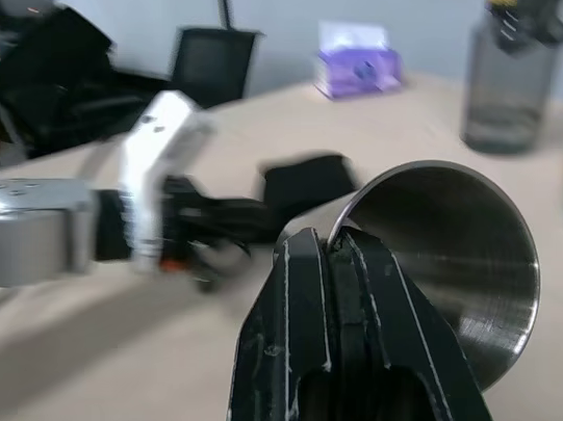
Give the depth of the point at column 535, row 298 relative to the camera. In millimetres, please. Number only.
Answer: 108
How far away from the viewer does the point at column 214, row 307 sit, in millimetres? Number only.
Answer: 290
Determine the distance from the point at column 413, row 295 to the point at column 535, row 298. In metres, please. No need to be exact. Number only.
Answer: 0.06
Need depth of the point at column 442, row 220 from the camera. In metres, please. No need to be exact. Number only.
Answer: 0.13
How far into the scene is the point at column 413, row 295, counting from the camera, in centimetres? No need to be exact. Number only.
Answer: 7
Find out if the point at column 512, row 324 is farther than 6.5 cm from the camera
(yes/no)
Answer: Yes
